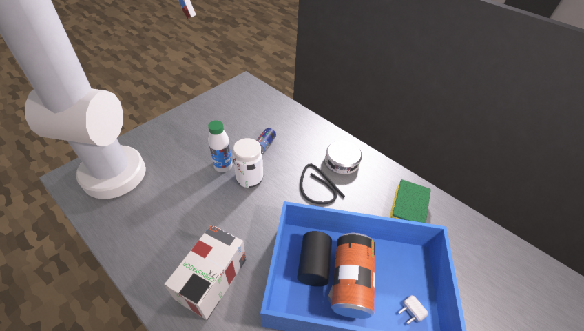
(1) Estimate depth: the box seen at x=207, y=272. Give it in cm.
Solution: I'd say 48.8 cm.
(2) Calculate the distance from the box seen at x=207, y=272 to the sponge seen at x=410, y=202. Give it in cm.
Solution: 41.8 cm
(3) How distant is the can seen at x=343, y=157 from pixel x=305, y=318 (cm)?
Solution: I get 37.2 cm.
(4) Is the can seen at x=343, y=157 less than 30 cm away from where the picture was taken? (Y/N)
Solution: N.
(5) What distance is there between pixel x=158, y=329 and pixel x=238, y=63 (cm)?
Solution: It's about 238.0 cm.
